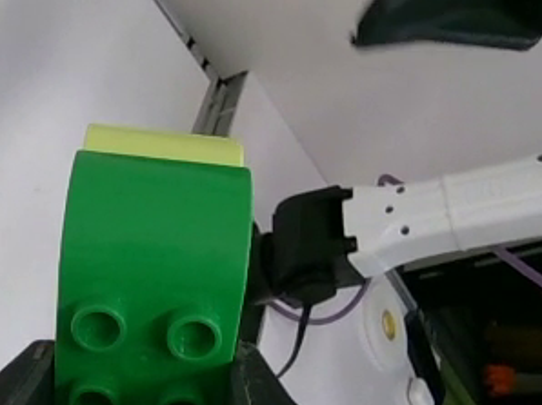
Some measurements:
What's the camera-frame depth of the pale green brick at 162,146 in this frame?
139 mm.
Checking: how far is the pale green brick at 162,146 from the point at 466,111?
764 mm.
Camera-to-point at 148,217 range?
120 mm.
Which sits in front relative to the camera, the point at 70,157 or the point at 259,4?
The point at 70,157.
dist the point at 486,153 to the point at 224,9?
349 mm.
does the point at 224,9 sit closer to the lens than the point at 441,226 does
No.
